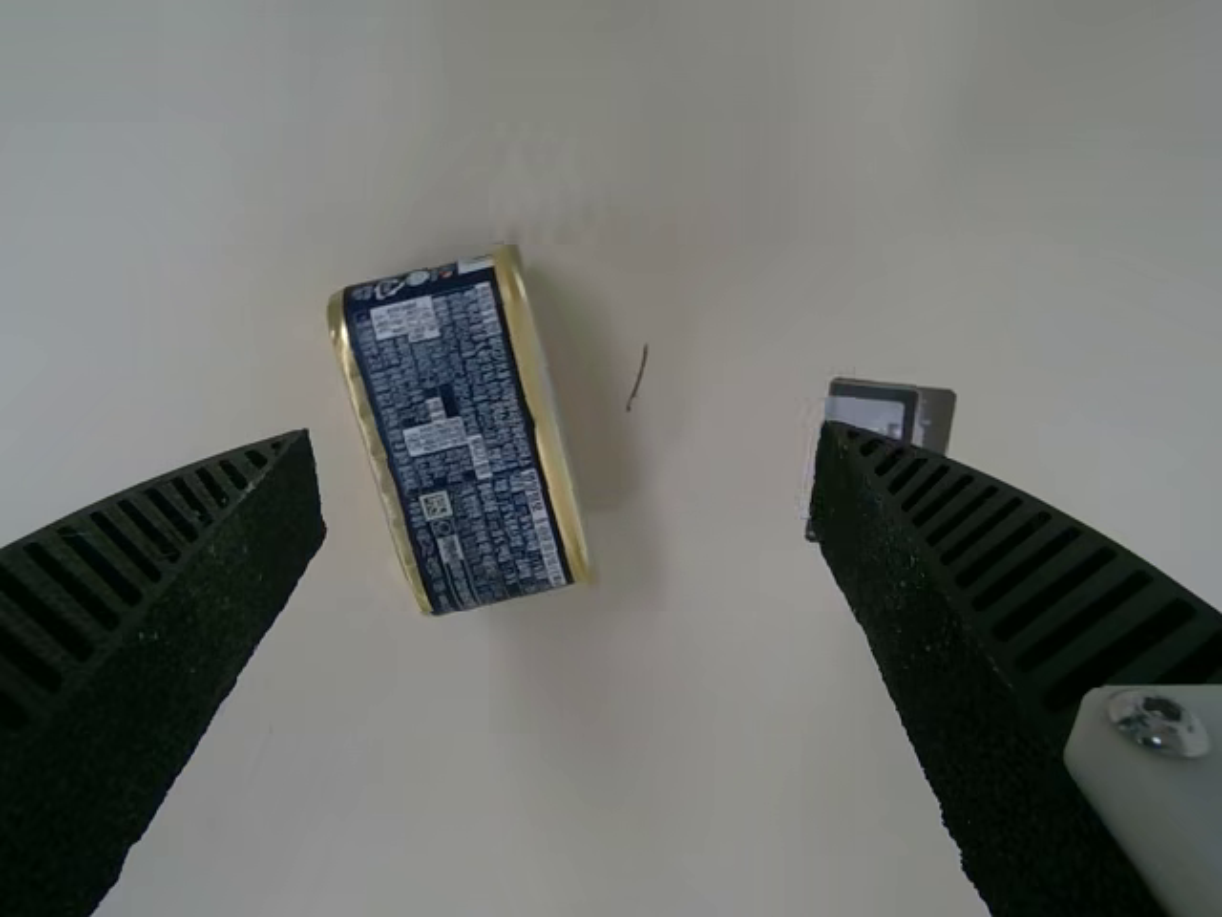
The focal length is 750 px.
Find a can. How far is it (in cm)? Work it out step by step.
Pixel: (463, 449)
Edge pixels: (417, 270), (504, 601)
Size in the image = sqrt((504 - 417)^2 + (601 - 270)^2) = 342 px
True size: about 9.1 cm
Distance from the camera = focal length * true size / size in the image = 750 * 9.1 / 342 = 20.0 cm
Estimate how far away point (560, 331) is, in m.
0.24
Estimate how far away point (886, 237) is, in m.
0.26
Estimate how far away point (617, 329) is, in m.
0.25
